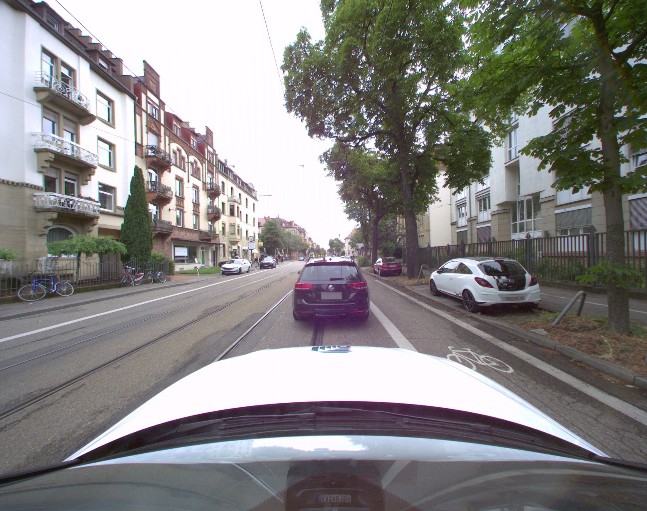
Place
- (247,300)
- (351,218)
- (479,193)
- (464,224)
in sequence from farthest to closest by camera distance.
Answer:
(351,218) > (464,224) > (479,193) > (247,300)

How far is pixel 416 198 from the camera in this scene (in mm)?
14150

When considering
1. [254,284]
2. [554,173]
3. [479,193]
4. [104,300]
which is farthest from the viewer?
[479,193]

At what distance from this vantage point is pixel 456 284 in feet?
24.3

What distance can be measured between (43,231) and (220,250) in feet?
79.6

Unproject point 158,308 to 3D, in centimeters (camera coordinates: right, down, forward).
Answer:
(-539, 170, 771)

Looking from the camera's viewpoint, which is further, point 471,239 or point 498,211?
point 471,239

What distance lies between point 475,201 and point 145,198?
2788 cm

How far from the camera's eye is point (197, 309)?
7.33 meters

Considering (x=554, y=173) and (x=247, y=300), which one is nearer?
(x=554, y=173)

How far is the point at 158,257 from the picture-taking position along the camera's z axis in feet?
70.6

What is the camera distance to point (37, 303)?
8689mm

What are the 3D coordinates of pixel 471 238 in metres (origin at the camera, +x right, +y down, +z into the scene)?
(14.69, -1.61, 24.79)

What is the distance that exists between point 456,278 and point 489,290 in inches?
46.5

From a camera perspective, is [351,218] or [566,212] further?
[351,218]

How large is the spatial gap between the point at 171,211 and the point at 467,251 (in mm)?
28817

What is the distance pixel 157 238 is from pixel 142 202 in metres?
10.5

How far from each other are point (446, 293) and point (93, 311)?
36.9 feet

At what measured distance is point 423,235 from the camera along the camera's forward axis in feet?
124

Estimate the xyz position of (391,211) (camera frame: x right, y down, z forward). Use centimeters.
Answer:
(613, -412, 2358)

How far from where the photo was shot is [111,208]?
1975 centimetres

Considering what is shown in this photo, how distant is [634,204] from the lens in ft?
38.0

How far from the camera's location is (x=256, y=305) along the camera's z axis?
7611 millimetres
